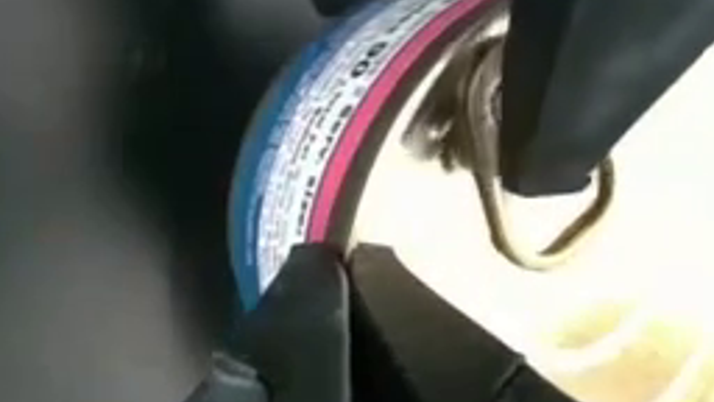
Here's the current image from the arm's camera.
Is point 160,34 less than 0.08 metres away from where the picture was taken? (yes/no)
No

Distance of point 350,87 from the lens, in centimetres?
11.9 centimetres

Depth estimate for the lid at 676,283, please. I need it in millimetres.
146 millimetres

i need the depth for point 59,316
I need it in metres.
0.183 metres

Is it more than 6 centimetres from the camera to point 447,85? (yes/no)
Yes

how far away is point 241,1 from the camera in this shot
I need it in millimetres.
190 millimetres

